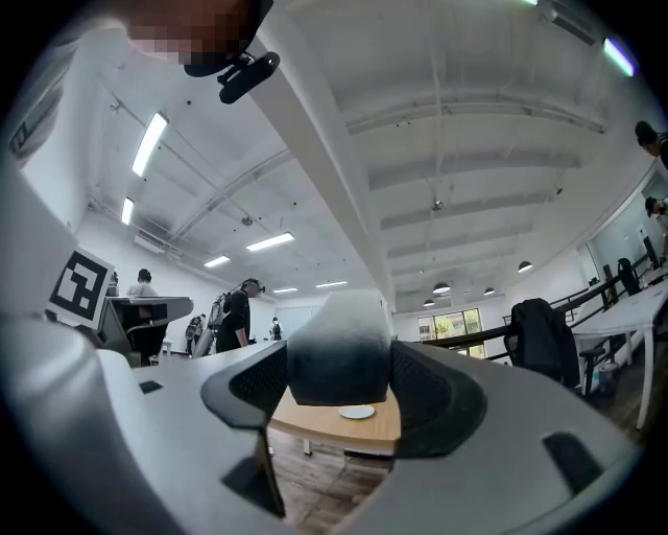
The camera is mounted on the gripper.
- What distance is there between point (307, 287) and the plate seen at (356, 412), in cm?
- Approximately 680.6 cm.
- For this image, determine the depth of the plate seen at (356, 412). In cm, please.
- Approximately 55.3 cm.
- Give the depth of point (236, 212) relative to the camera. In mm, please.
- Approximately 3286 mm.
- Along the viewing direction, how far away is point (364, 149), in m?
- Approximately 2.155 m.
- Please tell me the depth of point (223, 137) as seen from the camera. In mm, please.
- Approximately 1584 mm.
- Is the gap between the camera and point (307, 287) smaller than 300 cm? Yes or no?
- No.
